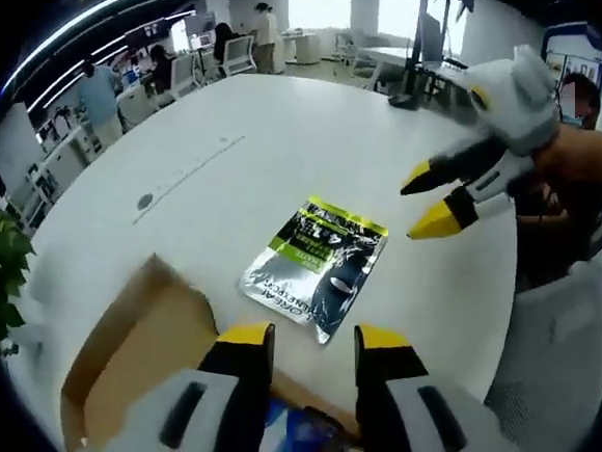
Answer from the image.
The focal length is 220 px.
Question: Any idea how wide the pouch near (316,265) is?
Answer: About 121 millimetres.

